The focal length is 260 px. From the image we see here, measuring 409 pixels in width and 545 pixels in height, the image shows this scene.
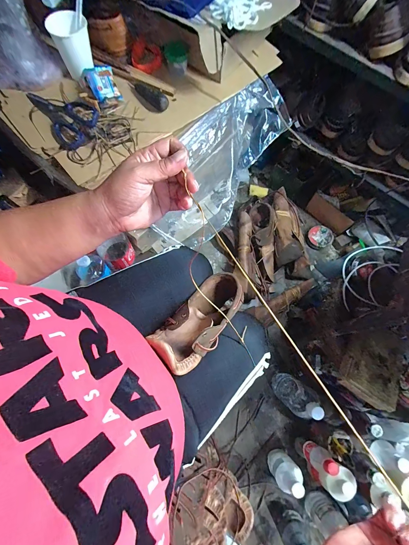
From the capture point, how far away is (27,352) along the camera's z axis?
0.20 metres

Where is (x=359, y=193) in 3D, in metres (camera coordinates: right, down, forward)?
(0.516, -0.259, 0.874)

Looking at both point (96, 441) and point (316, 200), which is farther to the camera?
point (316, 200)

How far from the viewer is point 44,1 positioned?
0.58 metres

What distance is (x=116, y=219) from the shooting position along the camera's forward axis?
0.993ft

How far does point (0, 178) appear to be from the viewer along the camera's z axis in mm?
570

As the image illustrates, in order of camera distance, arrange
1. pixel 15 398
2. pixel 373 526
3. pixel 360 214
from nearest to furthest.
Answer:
pixel 15 398 < pixel 373 526 < pixel 360 214

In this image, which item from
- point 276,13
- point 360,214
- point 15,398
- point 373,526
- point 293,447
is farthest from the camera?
point 360,214

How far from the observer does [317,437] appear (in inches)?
26.52

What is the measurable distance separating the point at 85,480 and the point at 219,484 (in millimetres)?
588

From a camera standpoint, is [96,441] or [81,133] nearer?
[96,441]

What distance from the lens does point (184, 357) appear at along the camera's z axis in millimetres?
415

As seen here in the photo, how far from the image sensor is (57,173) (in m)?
0.52

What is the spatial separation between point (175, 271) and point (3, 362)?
34.4 cm

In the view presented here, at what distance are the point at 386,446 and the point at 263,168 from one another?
100.9 centimetres

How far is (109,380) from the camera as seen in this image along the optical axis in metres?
0.25

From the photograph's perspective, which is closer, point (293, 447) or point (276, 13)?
point (276, 13)

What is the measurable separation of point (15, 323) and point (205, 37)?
1.829 feet

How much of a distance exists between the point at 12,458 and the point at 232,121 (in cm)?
67.1

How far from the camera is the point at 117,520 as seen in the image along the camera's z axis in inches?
6.84

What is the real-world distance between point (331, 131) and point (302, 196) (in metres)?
0.23

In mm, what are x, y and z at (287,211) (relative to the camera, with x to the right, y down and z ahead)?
(300, -219, 944)

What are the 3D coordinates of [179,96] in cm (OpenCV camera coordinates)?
(-5.2, -36.9, 56.5)
